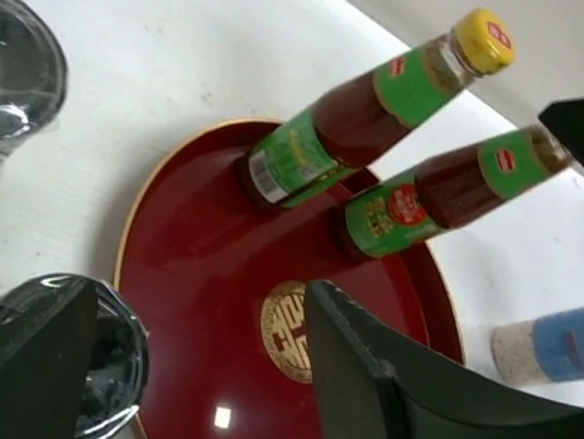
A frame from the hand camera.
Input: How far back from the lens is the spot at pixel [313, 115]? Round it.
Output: Somewhere near 0.37 metres.
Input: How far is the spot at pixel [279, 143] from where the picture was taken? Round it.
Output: The depth is 0.39 metres.
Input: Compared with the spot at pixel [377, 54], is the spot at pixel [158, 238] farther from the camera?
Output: No
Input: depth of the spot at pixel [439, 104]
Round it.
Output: Close to 0.33 metres.
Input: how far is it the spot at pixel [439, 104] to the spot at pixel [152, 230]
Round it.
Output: Estimated: 0.18 metres.
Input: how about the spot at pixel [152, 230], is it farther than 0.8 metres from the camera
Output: No
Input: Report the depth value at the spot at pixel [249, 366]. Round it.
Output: About 0.37 metres.
